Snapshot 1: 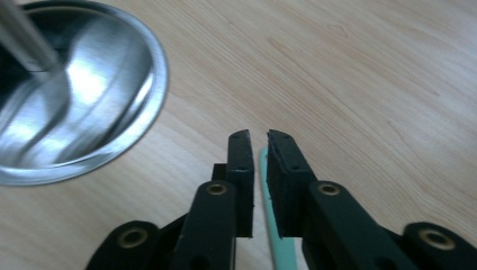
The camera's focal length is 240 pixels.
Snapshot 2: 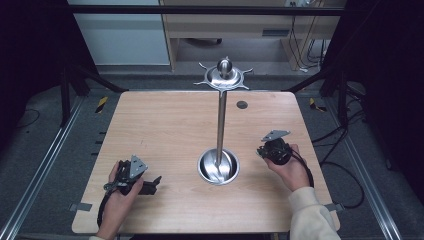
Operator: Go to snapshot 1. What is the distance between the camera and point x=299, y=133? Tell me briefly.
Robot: The depth is 17.5 cm.
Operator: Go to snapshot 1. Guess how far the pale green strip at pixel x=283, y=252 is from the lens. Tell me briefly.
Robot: It's 14.1 cm away.
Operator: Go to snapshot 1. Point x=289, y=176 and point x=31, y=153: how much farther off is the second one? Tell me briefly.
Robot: By about 6.9 cm.
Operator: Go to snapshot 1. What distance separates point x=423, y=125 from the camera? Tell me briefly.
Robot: I'd say 19.3 cm.
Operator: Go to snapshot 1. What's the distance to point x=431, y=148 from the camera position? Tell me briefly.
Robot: Around 18.5 cm.
